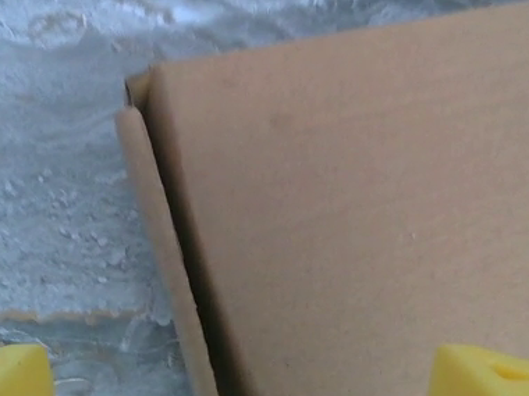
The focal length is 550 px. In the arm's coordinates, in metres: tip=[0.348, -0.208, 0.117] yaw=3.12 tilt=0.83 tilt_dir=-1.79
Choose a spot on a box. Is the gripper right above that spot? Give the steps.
Box: pixel (366, 198)
Where the gripper would land: (195, 375)
Gap right in the image ~ 0.046 m
Gap up in the image ~ 0.048 m
Image right, in the arm's axes = (cos(yaw), sin(yaw)) = (cos(3.12), sin(3.12)) = (-1.000, 0.022)
Image up, in the arm's axes = (-sin(yaw), cos(yaw)) = (-0.022, -1.000)
Move = gap right * image right + gap up * image up = 0.046 * (-1.000, 0.022) + 0.048 * (-0.022, -1.000) = (-0.047, -0.047) m
Goal = tip + move = (0.348, -0.208) + (-0.047, -0.047) = (0.301, -0.255) m
Length of the move = sqrt((-0.047)**2 + (-0.047)**2) = 0.066 m
Lined up (within 0.02 m)? 0.066 >= 0.02, so no
